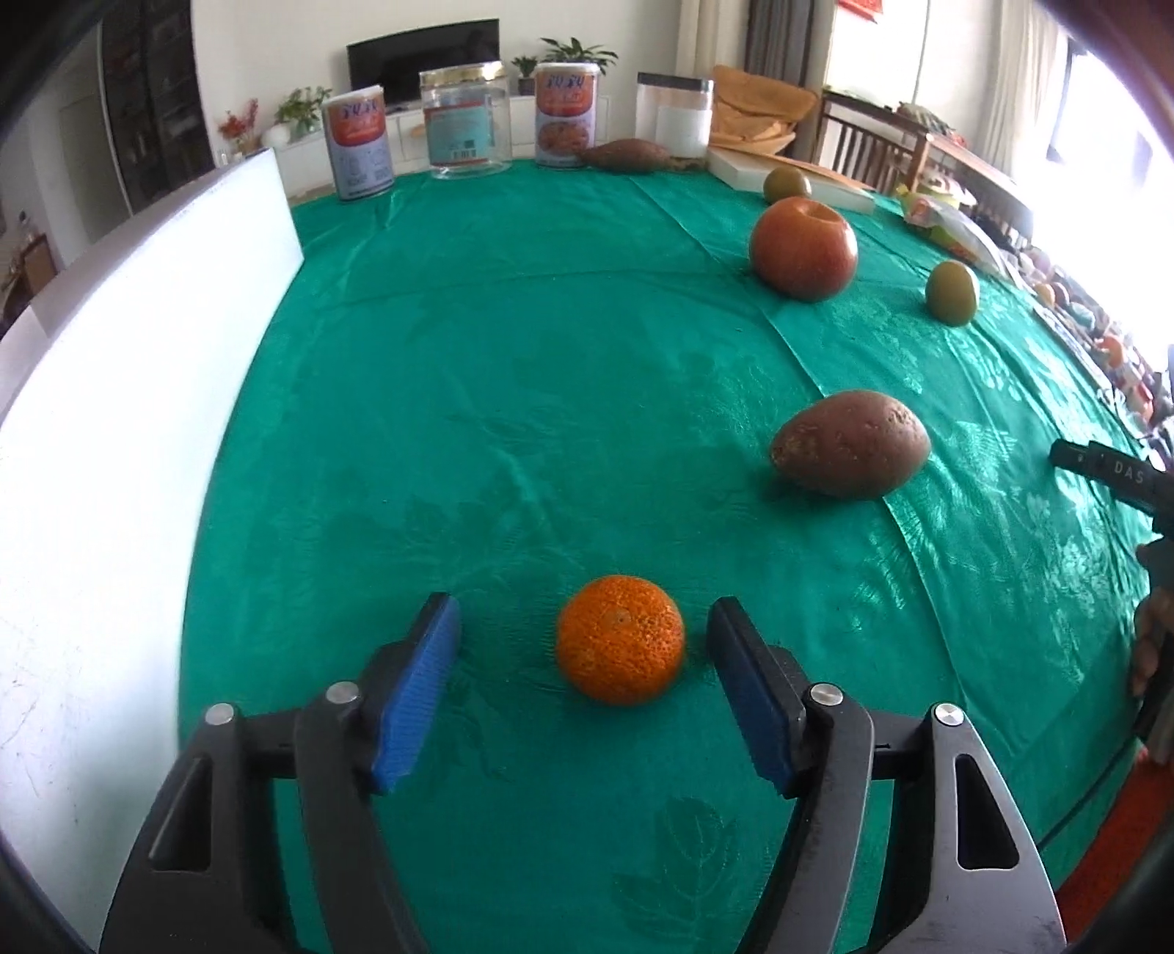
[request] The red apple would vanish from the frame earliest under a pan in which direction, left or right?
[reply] left
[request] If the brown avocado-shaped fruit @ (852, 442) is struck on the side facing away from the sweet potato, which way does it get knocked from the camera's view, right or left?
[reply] left
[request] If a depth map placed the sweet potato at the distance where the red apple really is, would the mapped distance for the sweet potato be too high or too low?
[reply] too low
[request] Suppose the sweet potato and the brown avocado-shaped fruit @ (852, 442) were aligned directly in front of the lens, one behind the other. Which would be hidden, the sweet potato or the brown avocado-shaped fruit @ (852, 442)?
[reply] the sweet potato
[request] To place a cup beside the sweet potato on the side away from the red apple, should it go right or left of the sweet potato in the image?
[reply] left
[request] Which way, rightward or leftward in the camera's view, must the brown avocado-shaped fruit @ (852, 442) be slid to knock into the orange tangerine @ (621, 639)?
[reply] leftward
